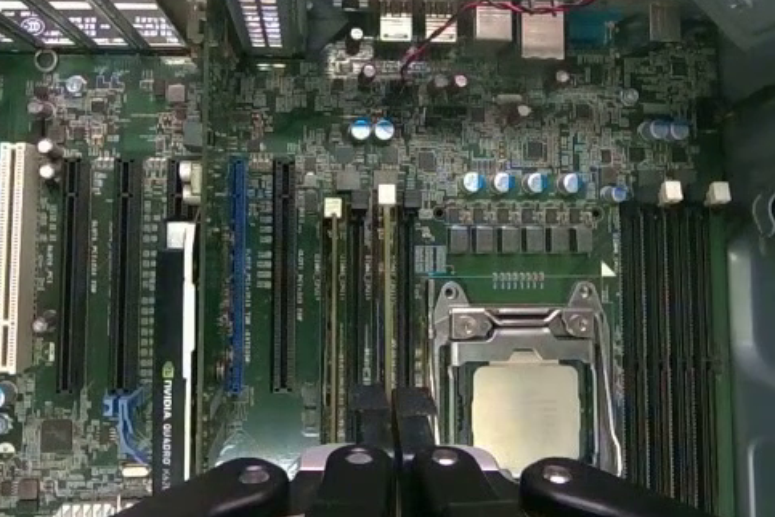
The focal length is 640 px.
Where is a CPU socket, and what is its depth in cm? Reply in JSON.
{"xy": [525, 395], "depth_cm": 25.0}
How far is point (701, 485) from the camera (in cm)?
25.6
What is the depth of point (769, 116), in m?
0.243
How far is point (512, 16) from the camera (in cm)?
24.3
